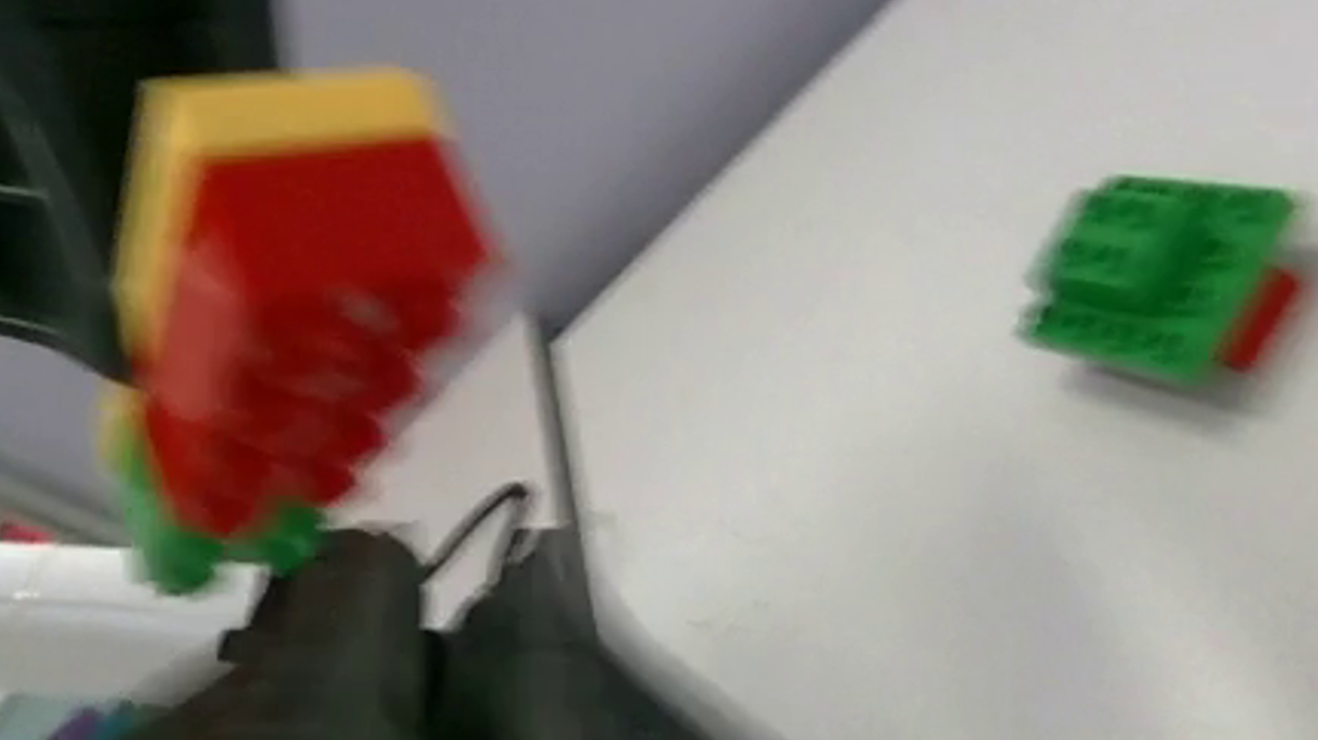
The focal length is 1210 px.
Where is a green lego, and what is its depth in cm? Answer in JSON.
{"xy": [1157, 264], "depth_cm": 35.2}
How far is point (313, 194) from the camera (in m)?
0.136
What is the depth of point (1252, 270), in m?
0.343
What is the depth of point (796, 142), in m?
0.620
